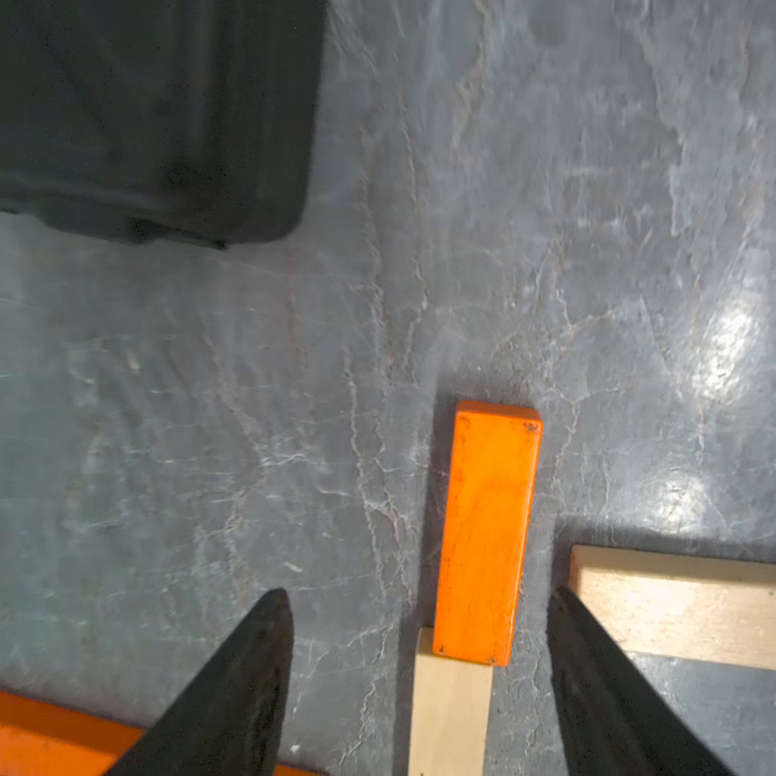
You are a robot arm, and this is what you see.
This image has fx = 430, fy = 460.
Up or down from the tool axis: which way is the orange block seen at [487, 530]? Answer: down
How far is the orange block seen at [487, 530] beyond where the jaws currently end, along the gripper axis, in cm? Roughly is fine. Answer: 5 cm
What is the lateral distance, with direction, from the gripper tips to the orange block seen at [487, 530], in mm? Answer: 22 mm to the right
